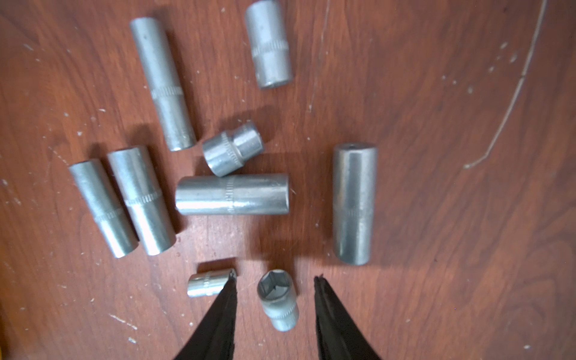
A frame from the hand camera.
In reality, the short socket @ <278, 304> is 17 mm wide.
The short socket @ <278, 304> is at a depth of 93 mm.
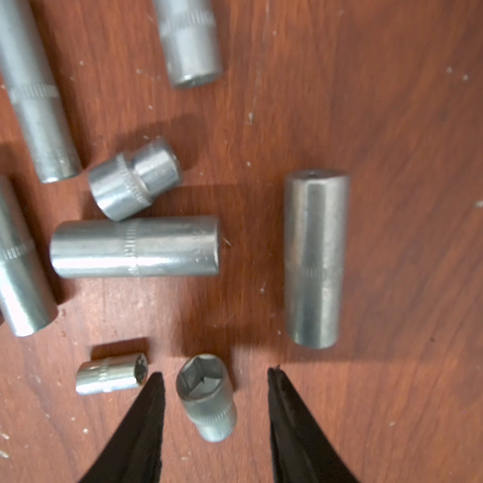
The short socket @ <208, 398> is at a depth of 88 mm.
